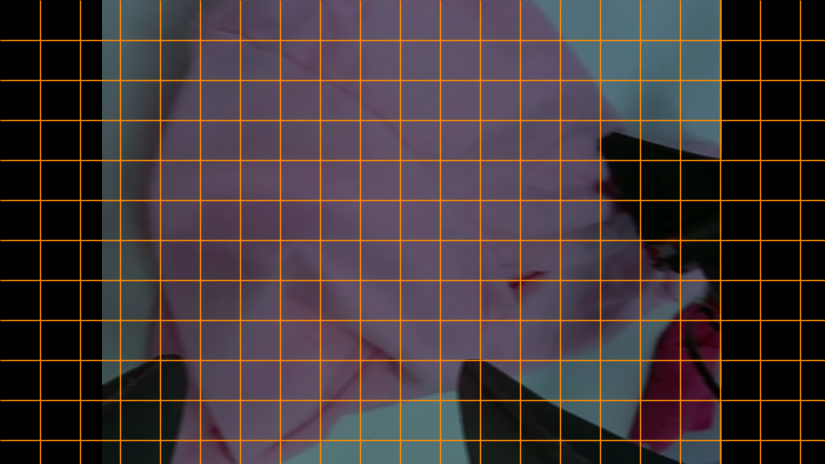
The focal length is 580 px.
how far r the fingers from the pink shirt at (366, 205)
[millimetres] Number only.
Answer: 110
